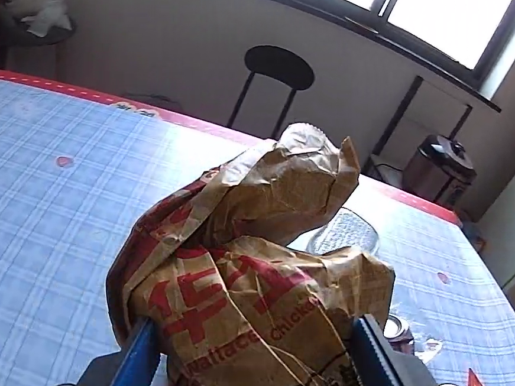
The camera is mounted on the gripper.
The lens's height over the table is thirty-one centimetres.
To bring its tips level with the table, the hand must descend twenty centimetres.
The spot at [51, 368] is zero centimetres above the table.
